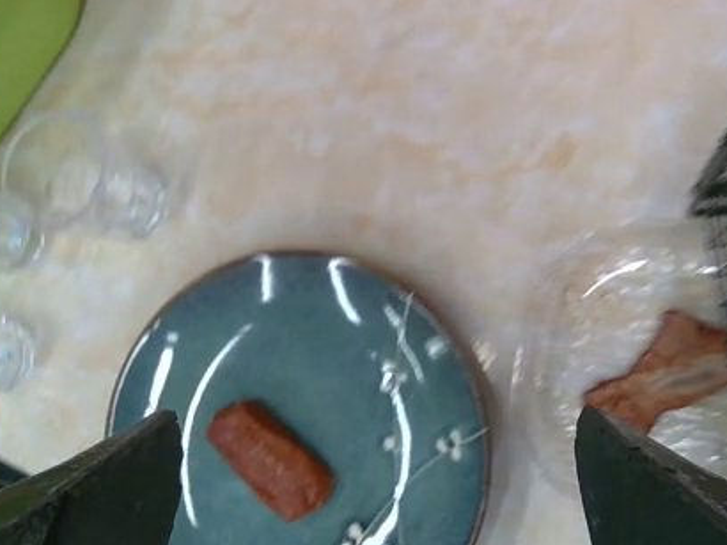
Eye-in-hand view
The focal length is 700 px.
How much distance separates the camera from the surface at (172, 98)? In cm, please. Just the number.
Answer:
43.9
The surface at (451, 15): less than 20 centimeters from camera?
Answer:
no
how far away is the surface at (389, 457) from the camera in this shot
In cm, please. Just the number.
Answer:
35.3
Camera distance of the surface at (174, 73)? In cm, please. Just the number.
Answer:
44.2
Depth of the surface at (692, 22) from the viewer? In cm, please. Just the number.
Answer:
35.4
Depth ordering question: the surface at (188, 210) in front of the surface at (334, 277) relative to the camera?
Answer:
no
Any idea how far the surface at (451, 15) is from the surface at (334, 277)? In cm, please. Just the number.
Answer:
16.1
